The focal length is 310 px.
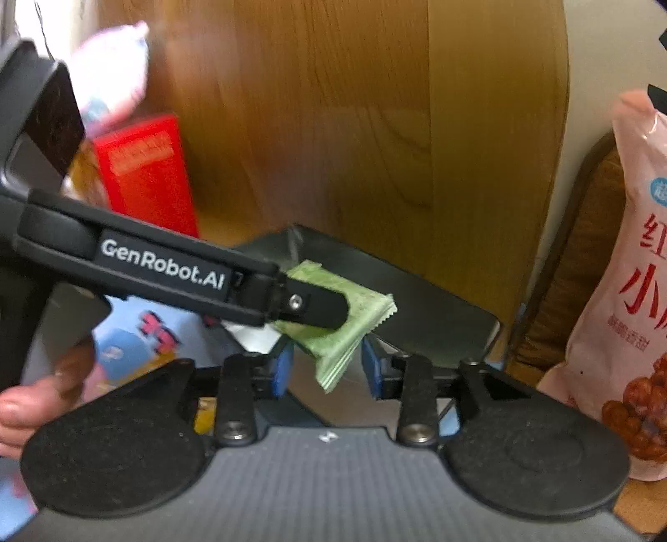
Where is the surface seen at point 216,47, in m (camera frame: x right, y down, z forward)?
(-0.110, -0.224, 0.243)

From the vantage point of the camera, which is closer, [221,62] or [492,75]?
[492,75]

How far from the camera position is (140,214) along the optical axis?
28.4 cm

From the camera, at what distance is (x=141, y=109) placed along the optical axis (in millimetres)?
316

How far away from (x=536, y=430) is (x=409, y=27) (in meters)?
0.22

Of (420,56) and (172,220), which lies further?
(172,220)

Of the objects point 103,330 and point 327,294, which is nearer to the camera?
point 327,294

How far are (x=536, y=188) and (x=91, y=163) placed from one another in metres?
0.41

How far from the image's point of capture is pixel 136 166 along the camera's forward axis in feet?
0.85

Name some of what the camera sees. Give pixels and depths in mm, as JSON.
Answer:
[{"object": "red box", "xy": [146, 175], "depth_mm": 273}, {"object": "green snack packet", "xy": [354, 316], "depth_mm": 138}]

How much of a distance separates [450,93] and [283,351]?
7.10 inches

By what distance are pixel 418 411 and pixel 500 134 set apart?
179mm

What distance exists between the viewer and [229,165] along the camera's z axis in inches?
12.65

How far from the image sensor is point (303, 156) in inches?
10.43

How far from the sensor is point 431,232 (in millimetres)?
239

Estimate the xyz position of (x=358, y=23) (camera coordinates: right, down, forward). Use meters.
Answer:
(0.023, -0.171, 0.167)

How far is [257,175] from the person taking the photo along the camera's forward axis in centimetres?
30.7

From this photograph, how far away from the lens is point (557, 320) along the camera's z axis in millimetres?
202
